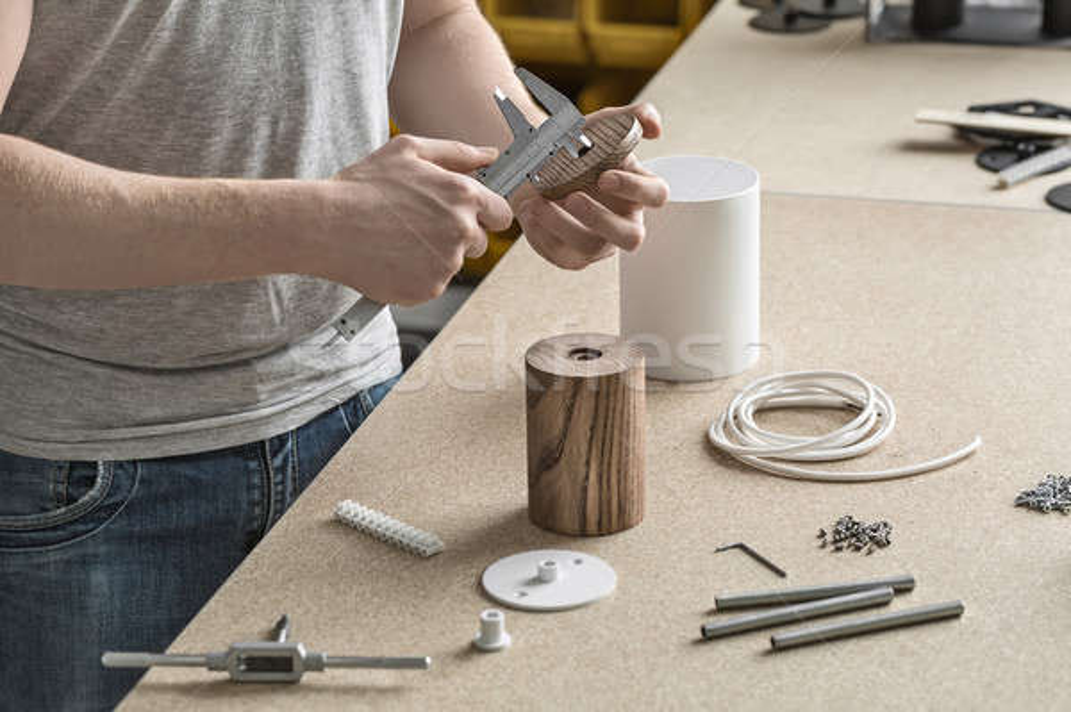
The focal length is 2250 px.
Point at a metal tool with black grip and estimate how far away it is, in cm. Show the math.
Position in the image: (261, 659)
Edges: (100, 659), (429, 659)
Size in pixels = 429 - 100 = 329 px
True size: about 19.4 cm
Distance from the camera = focal length * true size / size in pixels = 2250 * 19.4 / 329 = 132.7 cm
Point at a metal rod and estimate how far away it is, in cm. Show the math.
Position in the image: (809, 593)
Edges: (714, 604), (913, 580)
Size in pixels = sqrt((913 - 714)^2 + (604 - 580)^2) = 200 px
True size: about 12.3 cm
Distance from the camera = focal length * true size / size in pixels = 2250 * 12.3 / 200 = 138.4 cm
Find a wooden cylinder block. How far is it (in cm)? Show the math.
Position in the image: (586, 434)
Edges: (582, 334), (588, 534)
Size in pixels = sqrt((588 - 582)^2 + (534 - 334)^2) = 200 px
True size: about 13.0 cm
Distance from the camera = focal length * true size / size in pixels = 2250 * 13.0 / 200 = 146.2 cm
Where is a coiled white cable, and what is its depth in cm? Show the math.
Position in the image: (818, 447)
Edges: (714, 422), (979, 439)
Size in pixels = sqrt((979 - 714)^2 + (439 - 422)^2) = 266 px
True size: about 18.7 cm
Distance from the camera = focal length * true size / size in pixels = 2250 * 18.7 / 266 = 158.2 cm
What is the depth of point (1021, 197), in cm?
200.8
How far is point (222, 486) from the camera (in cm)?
160.6
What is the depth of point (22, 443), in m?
1.58
